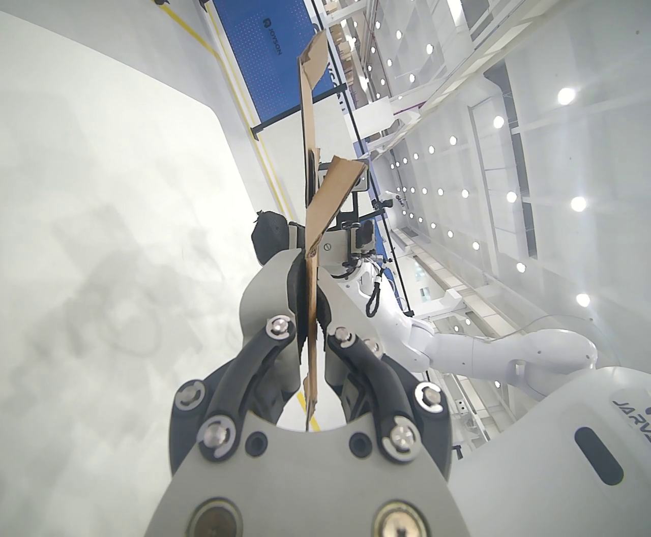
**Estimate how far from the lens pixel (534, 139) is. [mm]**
Looks like 3664 millimetres.

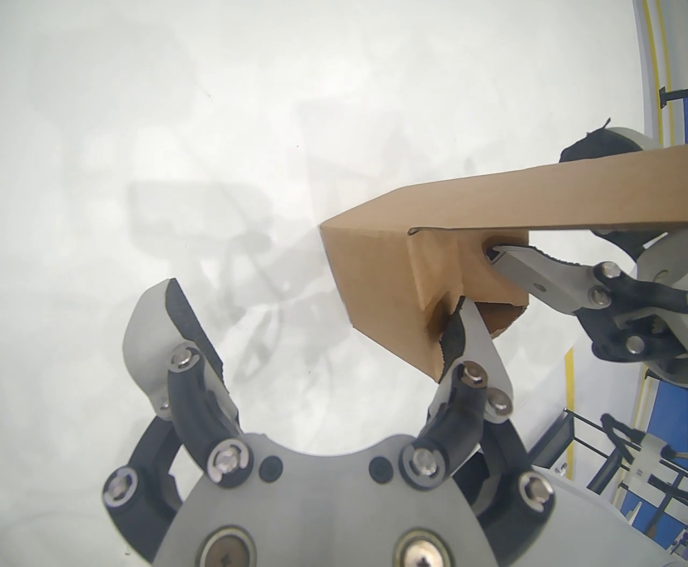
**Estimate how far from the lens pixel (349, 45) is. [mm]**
Looks like 145 millimetres.

